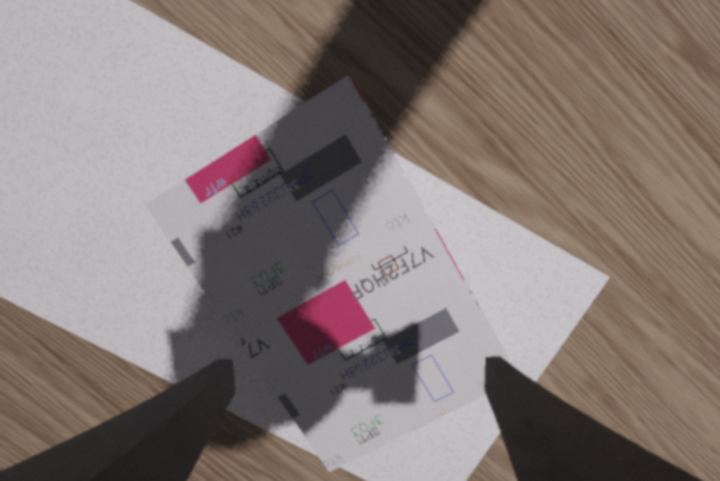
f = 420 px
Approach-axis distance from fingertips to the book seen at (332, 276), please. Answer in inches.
Around 3.5 in

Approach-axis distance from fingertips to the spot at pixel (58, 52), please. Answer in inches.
Around 4.7 in

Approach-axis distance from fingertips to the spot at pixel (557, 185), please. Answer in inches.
Around 4.3 in

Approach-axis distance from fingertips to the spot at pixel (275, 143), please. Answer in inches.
Around 3.5 in

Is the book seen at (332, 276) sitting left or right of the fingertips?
Left

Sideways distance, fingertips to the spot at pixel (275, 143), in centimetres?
4.8 cm left

